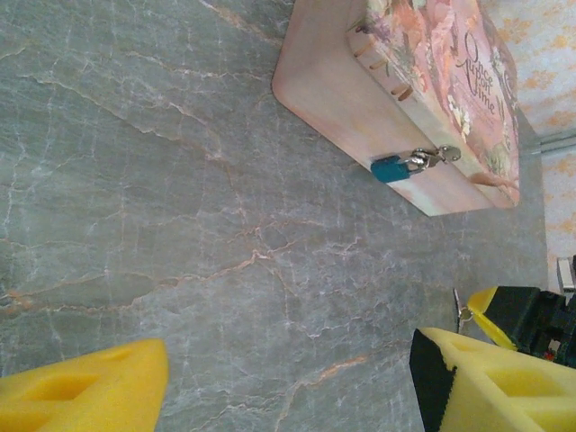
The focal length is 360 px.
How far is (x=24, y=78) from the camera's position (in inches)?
6.25

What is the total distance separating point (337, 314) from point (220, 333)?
10.2 centimetres

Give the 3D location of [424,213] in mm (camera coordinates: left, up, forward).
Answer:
(-152, 3, 380)

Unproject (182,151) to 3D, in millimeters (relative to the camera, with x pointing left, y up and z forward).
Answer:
(59, 38, 205)

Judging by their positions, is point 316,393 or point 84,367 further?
point 316,393

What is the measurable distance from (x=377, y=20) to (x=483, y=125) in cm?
15.5

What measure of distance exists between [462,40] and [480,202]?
0.469ft

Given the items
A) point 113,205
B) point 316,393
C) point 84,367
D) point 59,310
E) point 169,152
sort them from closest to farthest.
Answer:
point 84,367
point 59,310
point 113,205
point 169,152
point 316,393

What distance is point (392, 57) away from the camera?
0.672 feet

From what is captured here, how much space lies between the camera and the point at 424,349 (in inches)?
3.35

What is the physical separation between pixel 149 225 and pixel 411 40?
0.645 ft

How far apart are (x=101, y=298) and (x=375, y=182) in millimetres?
246

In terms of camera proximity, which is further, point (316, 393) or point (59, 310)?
point (316, 393)

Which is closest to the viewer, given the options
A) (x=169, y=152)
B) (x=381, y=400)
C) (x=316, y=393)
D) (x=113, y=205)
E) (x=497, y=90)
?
(x=113, y=205)

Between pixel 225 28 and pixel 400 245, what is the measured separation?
9.49 inches

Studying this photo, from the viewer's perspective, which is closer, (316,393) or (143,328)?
(143,328)

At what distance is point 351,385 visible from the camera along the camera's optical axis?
0.887 ft

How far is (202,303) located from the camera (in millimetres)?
200

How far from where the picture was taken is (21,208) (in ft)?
0.498

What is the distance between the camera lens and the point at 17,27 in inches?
6.29

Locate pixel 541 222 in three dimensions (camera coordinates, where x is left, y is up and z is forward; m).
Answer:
(-0.496, -0.011, 0.674)

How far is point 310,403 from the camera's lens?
242 mm

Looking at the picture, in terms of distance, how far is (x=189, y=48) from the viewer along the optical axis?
0.217 m
